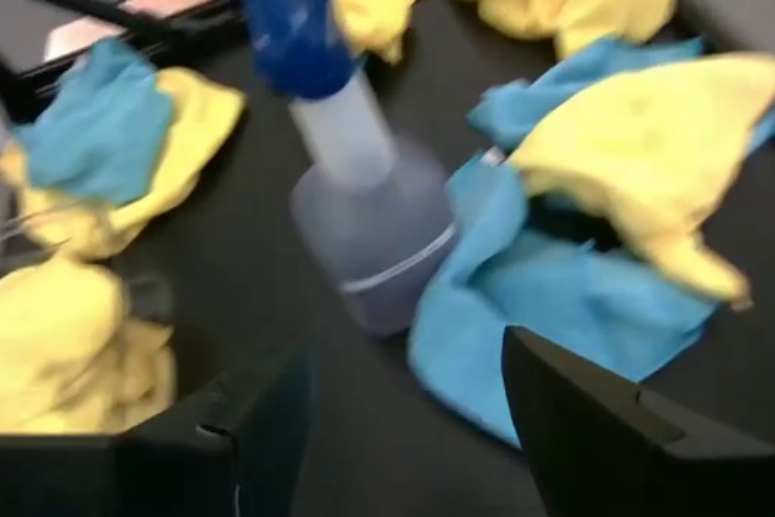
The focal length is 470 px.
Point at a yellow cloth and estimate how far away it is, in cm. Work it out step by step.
Position in the image: (636, 148)
Endpoints: (525, 139), (735, 176)
Apparent span = sqrt((735 - 525)**2 + (176 - 139)**2) = 213 px
Actual span ~ 16.1 cm
Distance from the camera = focal length * actual span / apparent span = 470 * 16.1 / 213 = 35.5 cm
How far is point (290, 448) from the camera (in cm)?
8.3
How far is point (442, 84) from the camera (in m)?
0.486
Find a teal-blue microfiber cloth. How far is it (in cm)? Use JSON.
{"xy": [91, 142], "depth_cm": 47.0}
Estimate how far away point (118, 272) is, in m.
0.458
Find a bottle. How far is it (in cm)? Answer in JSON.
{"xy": [372, 214], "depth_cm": 24.9}
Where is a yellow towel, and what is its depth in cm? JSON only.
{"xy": [38, 365], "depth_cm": 28.1}
